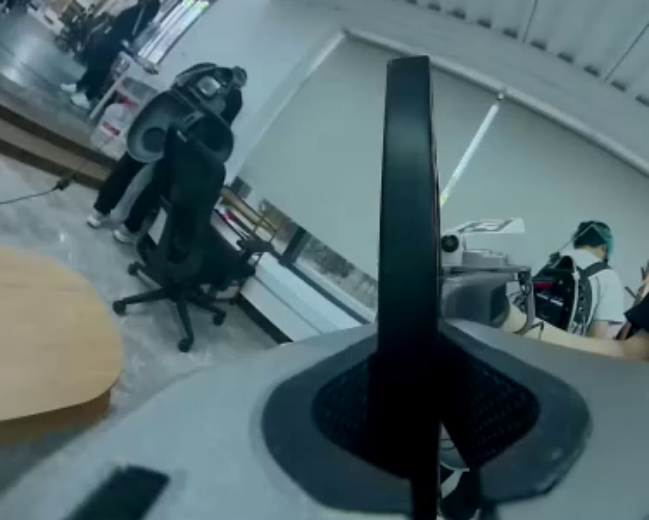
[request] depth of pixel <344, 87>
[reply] 184.6 centimeters
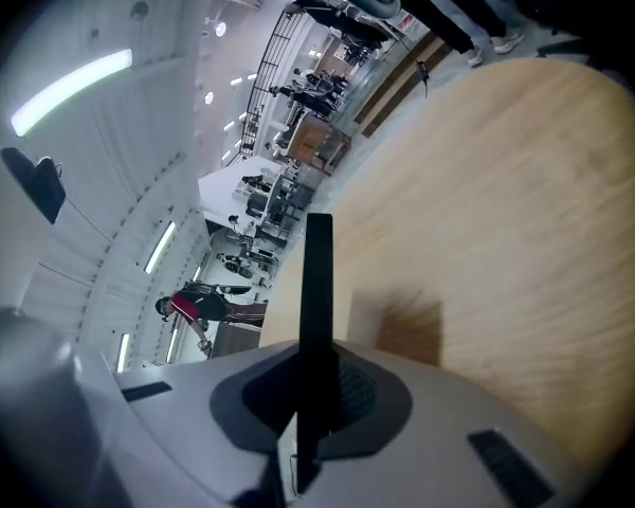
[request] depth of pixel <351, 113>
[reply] 163.5 centimeters
